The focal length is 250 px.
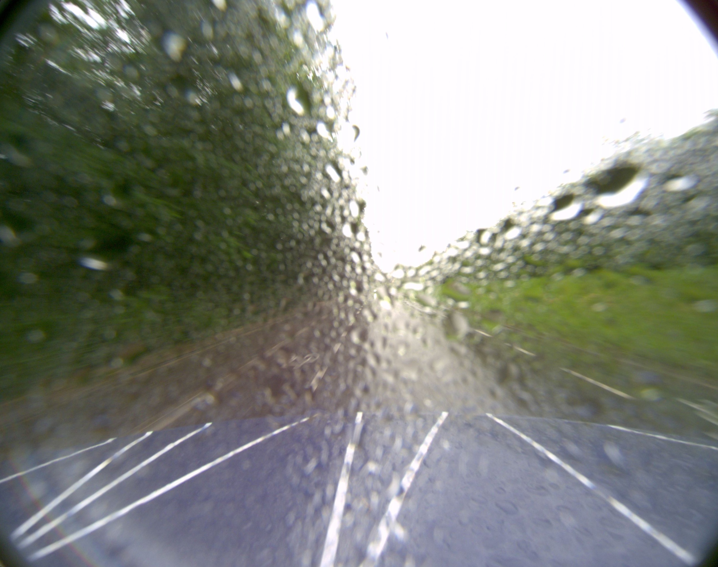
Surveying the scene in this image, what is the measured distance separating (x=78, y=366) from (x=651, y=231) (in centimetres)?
1364

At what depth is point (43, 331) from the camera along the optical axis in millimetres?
3556

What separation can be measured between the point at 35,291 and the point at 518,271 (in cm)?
1773

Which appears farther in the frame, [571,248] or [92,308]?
[571,248]

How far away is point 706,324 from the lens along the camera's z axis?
4.54 meters

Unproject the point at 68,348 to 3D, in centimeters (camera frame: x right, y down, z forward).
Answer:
(-434, 93, 375)

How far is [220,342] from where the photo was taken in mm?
6910

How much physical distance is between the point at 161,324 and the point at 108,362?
3.58 feet

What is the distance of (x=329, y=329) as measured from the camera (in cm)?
946

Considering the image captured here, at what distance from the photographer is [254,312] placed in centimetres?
914

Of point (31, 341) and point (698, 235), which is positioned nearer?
point (31, 341)

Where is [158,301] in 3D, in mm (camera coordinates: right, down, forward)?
(-4177, 323, 5209)

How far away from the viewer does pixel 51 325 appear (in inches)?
148

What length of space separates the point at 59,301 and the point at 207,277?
2853 mm

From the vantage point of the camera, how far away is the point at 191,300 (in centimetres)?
670

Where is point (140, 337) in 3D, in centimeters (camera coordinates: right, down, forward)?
(-418, 97, 479)

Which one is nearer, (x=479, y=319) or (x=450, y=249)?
(x=479, y=319)

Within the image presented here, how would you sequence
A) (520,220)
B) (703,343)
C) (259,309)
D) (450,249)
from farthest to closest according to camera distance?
(450,249)
(520,220)
(259,309)
(703,343)

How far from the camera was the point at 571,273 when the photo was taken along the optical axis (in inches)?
418

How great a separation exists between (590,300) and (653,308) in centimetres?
182

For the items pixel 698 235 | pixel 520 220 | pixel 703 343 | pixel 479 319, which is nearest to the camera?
pixel 703 343

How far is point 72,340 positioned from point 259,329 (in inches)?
200

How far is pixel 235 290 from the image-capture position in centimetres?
798
